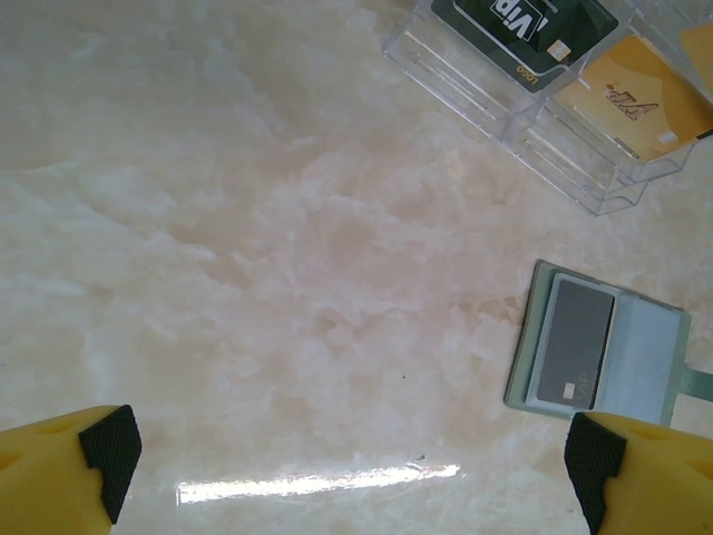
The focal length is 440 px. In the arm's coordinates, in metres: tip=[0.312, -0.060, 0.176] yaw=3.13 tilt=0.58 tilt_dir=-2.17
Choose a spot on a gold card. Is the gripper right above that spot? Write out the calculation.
Gold card: at (637, 100)
Going straight down, the gripper lands at: (251, 337)
Error right in the picture ≈ 0.221 m
Error up in the picture ≈ 0.143 m
Picture right, in the arm's axes = (cos(yaw), sin(yaw)) = (cos(3.13), sin(3.13)) = (-1.000, 0.012)
Picture up, in the arm's axes = (-sin(yaw), cos(yaw)) = (-0.012, -1.000)
Move = error right × picture right + error up × picture up = 0.221 × (-1.000, 0.012) + 0.143 × (-0.012, -1.000) = (-0.223, -0.140) m
Goal = tip + move = (0.312, -0.060) + (-0.223, -0.140) = (0.089, -0.200) m
Length of the move = √((-0.223)² + (-0.140)²) = 0.263 m
Lined up (within 0.02 m)? 0.263 ≥ 0.02, so no
